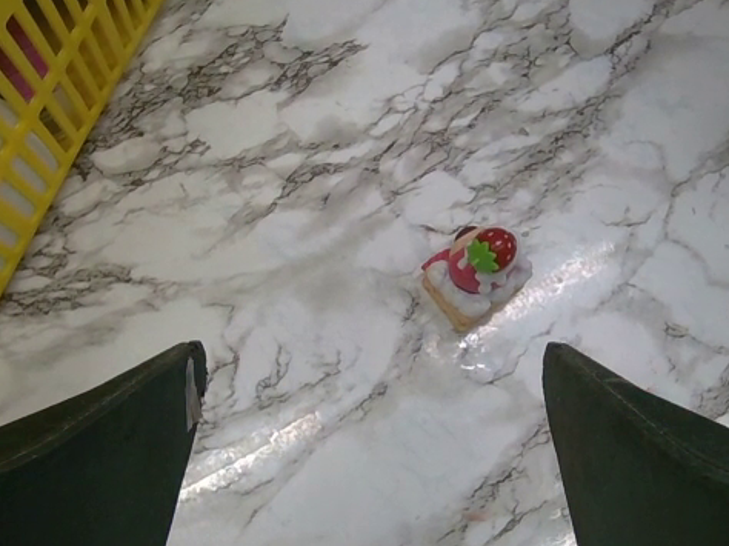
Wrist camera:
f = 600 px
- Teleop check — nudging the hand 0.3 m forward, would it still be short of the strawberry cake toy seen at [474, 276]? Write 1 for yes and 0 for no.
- 0
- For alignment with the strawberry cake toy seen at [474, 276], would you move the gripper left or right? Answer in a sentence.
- To center on the strawberry cake toy seen at [474, 276], the arm must translate right.
